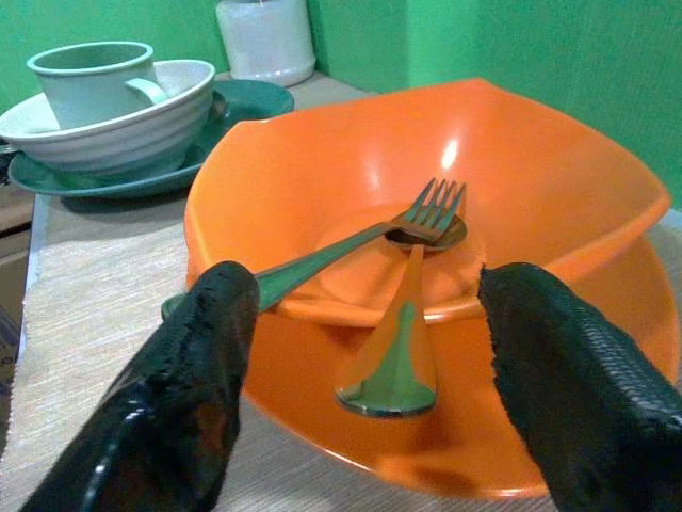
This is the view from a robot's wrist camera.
[INFO] camera-nearest of the surface at (x=343, y=457) and the surface at (x=471, y=273): surface at (x=343, y=457)
[INFO] camera-nearest of the surface at (x=440, y=170) and the fork at (x=362, y=240): fork at (x=362, y=240)
[INFO] camera-nearest of the surface at (x=175, y=259) and the surface at (x=302, y=72): surface at (x=175, y=259)
[INFO] camera-nearest of the surface at (x=208, y=328) and the surface at (x=15, y=432): surface at (x=208, y=328)
[INFO] distance the surface at (x=302, y=72) to the fork at (x=362, y=240) (centimeters): 39.3
